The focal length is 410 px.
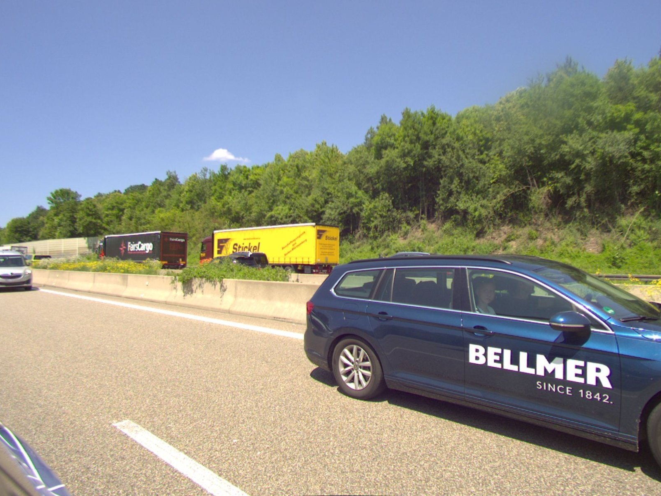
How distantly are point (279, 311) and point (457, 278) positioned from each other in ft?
20.5

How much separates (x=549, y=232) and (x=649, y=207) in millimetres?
6751

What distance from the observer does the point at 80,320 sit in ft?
32.9

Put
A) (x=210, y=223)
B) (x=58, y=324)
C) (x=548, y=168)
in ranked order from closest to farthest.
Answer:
(x=58, y=324), (x=548, y=168), (x=210, y=223)

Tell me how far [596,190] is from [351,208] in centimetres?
2259

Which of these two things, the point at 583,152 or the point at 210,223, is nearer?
the point at 583,152

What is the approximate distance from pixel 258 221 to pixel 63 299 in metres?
45.6

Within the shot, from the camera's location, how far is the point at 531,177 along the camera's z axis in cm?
3571

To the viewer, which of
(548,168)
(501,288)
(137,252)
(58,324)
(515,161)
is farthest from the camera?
(137,252)

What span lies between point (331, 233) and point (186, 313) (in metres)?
18.5

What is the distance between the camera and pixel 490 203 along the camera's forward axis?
35348 mm

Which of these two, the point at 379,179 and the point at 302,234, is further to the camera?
the point at 379,179

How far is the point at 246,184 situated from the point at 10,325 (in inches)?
2506

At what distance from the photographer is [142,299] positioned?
46.2 feet

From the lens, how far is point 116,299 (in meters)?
15.4

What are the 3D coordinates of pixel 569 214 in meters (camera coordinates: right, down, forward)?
(19.58, -2.70, 32.92)

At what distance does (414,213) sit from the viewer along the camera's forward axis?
4154cm

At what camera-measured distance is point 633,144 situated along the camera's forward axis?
28.8 meters

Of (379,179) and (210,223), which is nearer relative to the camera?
(379,179)

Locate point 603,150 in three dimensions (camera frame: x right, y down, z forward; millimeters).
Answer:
(19225, -6689, 28147)

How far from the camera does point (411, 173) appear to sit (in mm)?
41287

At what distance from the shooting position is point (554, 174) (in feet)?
101

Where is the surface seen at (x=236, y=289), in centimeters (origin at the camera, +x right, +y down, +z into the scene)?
(-239, 103, 1072)
